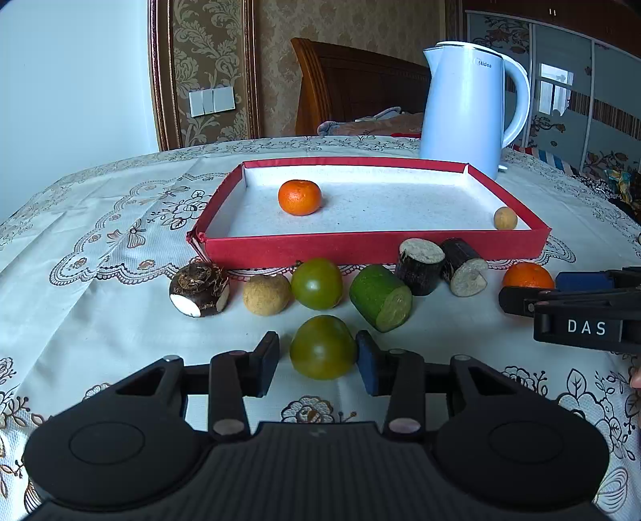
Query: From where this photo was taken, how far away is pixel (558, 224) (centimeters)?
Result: Depth: 31 cm.
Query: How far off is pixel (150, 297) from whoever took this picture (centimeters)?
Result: That's 21 cm.
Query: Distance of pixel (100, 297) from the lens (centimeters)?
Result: 20 cm.
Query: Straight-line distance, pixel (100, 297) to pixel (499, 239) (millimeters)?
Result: Close to 339 mm.
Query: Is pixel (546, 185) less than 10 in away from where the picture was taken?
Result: no
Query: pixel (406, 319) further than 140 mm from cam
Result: yes
